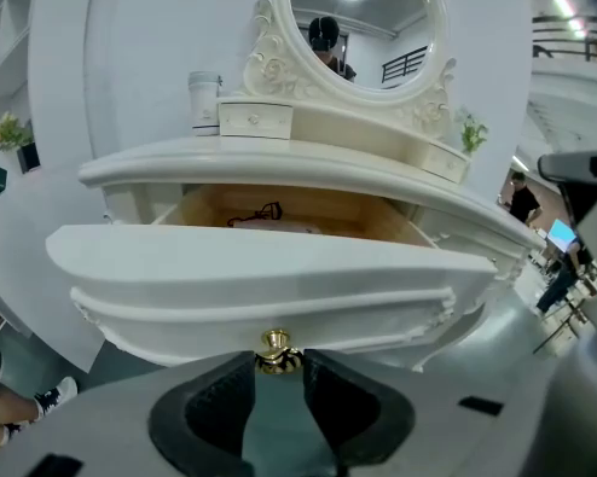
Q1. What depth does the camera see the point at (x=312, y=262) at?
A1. approx. 10.9 centimetres

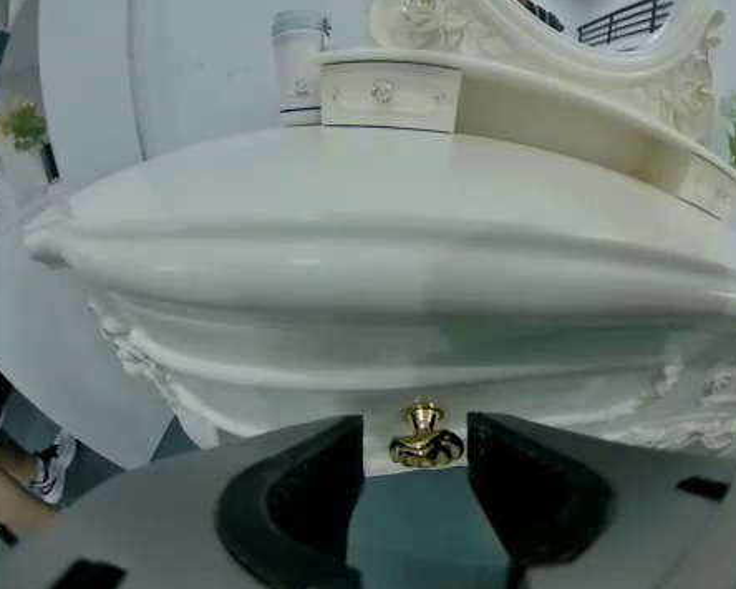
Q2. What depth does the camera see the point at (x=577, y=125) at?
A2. approx. 25.2 centimetres

